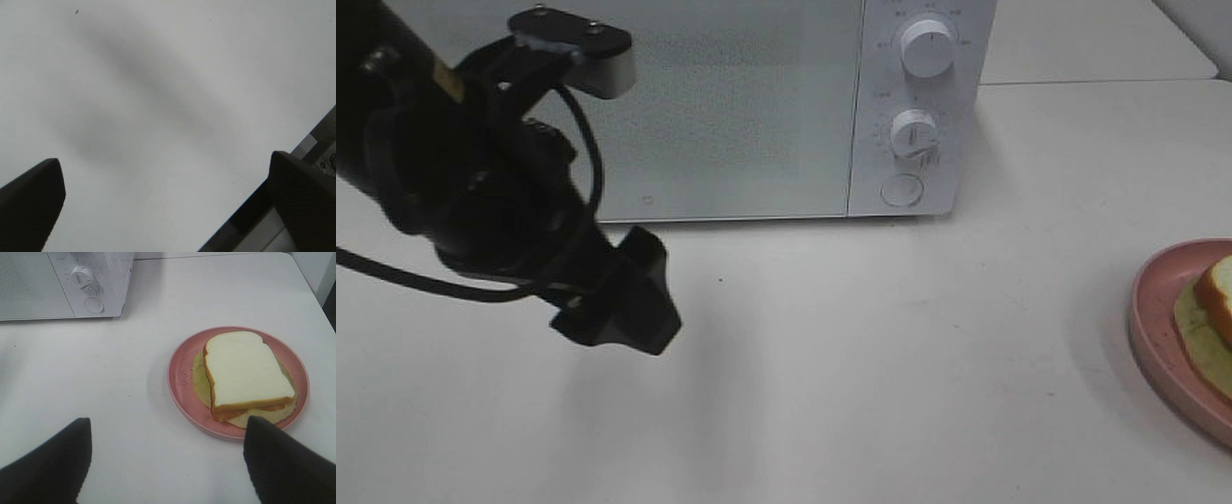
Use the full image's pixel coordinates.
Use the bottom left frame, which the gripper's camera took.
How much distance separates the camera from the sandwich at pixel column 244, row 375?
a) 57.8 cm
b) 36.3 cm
b)
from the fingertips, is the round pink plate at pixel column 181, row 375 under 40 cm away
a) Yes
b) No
a)
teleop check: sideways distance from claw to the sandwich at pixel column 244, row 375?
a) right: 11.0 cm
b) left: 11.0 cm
a)
